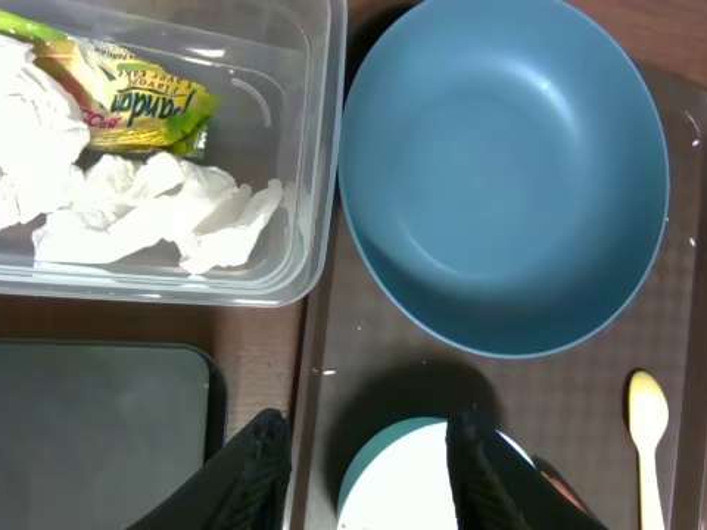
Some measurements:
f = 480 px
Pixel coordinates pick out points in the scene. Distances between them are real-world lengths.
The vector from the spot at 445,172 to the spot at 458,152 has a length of 1.6 centimetres.
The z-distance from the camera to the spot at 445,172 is 29.5 centimetres.
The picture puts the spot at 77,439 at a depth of 24.5 centimetres.
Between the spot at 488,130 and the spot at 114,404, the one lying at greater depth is the spot at 488,130.
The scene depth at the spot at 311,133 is 27.0 centimetres.
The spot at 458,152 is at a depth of 29.7 centimetres.
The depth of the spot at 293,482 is 27.1 centimetres.
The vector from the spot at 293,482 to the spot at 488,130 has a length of 24.3 centimetres.
